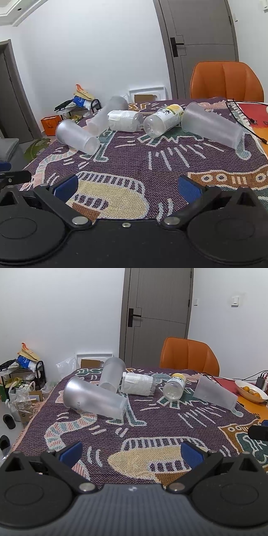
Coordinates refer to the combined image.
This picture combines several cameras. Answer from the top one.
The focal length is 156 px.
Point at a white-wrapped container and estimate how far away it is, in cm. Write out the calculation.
Pixel: (124, 120)
Opposite edges: (125, 131), (125, 110)
Span in the image = 131 − 110 = 21 px
Physical span ≈ 6.3 cm
Distance from the camera = focal length × physical span / span in the image = 156 × 6.3 / 21 = 46.8 cm
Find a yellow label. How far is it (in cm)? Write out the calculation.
Pixel: (164, 120)
Opposite edges: (164, 106), (176, 124)
Span in the image = √((176 − 164)² + (124 − 106)²) = 22 px
Physical span ≈ 6.0 cm
Distance from the camera = focal length × physical span / span in the image = 156 × 6.0 / 22 = 42.5 cm
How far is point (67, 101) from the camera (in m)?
2.14
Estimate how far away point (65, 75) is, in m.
2.00
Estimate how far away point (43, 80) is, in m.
2.14
